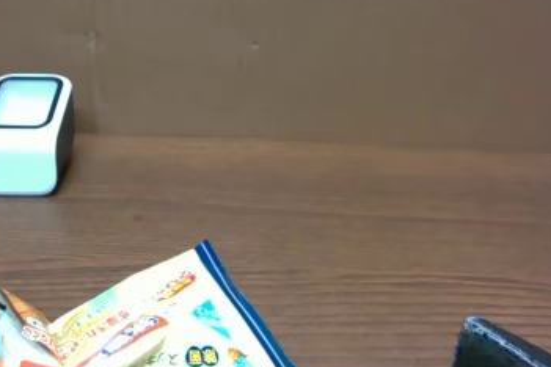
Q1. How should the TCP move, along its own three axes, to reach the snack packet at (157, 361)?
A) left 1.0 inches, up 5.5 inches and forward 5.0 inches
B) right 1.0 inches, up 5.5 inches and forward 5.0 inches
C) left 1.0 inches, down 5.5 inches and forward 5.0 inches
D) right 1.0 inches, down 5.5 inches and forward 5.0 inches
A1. C)

